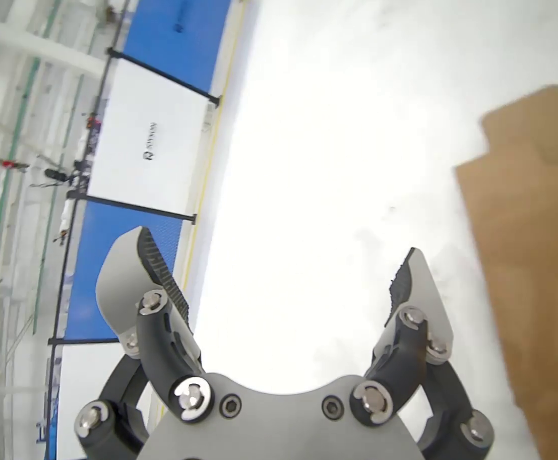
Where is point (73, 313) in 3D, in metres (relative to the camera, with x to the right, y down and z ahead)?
(-1.950, 0.790, 2.168)

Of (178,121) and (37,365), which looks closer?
(178,121)

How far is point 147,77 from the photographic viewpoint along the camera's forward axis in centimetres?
248.2

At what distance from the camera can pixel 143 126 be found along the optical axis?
2496 mm

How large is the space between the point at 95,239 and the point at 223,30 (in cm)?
277.4

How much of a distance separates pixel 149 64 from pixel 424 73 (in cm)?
319.0

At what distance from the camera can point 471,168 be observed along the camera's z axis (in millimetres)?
126

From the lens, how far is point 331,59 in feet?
0.887

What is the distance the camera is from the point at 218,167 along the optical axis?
7.939ft

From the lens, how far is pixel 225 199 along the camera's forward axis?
0.450m

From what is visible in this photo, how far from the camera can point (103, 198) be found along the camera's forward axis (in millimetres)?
2299

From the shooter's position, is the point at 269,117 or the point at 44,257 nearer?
the point at 269,117

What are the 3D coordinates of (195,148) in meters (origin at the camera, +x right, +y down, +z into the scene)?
(-0.958, -0.940, 2.792)

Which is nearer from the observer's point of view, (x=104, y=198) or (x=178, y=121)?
(x=104, y=198)

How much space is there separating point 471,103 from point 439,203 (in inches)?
2.63

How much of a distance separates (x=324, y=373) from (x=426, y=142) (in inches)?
7.73

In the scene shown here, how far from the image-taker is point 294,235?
0.267 meters

